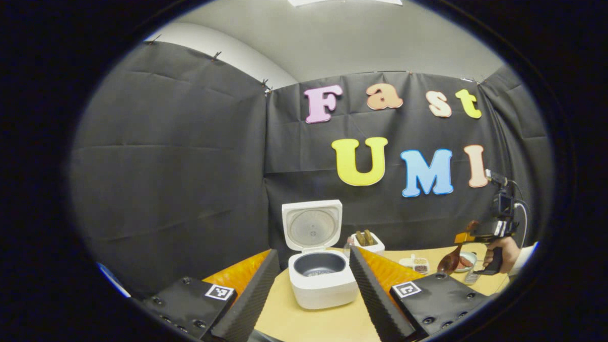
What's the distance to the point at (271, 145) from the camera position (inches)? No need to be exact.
Its depth is about 50 in.
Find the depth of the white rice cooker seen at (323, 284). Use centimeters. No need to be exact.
Approximately 38 cm.
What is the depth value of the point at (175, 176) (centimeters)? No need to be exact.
Estimated at 61 cm.
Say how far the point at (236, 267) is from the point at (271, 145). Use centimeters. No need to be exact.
roughly 123 cm
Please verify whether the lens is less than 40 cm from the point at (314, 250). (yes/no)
no
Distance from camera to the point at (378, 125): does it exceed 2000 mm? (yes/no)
no
